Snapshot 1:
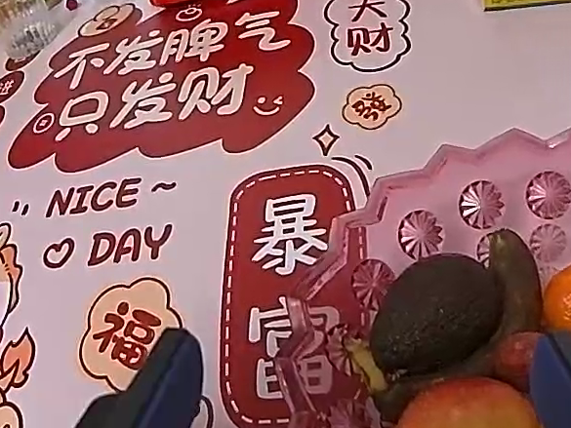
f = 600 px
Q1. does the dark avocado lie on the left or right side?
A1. Right

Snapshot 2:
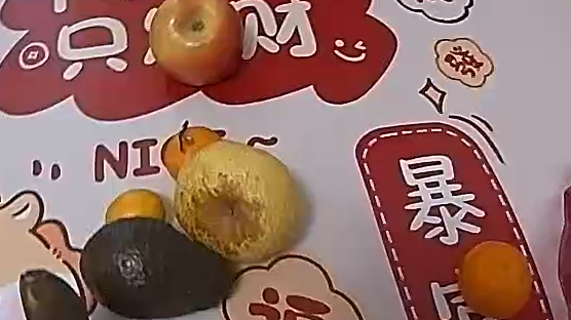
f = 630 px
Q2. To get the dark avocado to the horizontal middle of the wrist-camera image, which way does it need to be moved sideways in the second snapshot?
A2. Right

